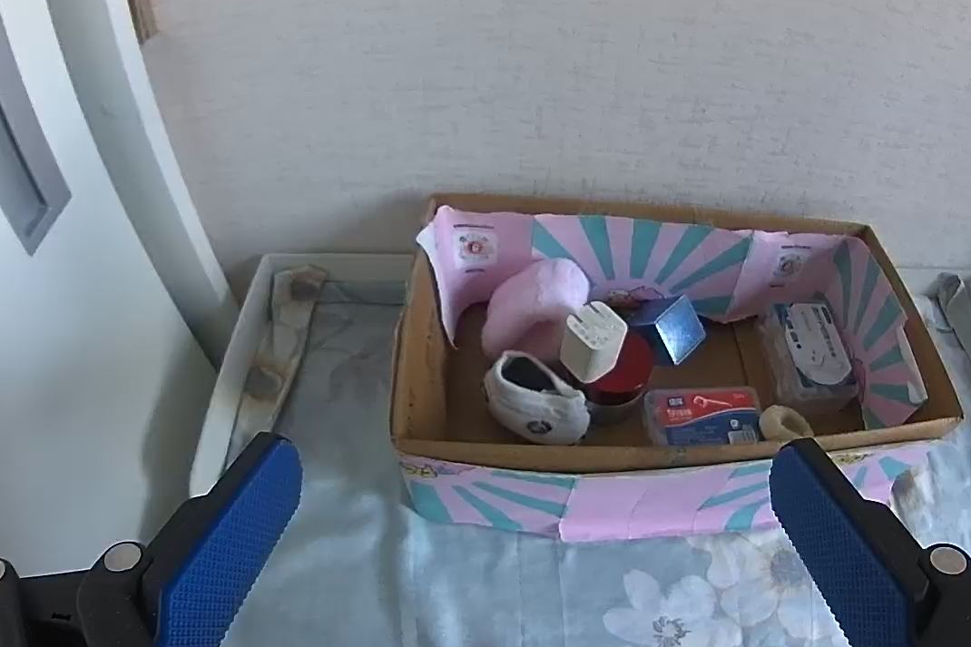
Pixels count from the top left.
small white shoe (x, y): (534,403)
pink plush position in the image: (534,294)
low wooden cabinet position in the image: can't see any low wooden cabinet
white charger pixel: (590,344)
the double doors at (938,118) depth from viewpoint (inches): no double doors in this image
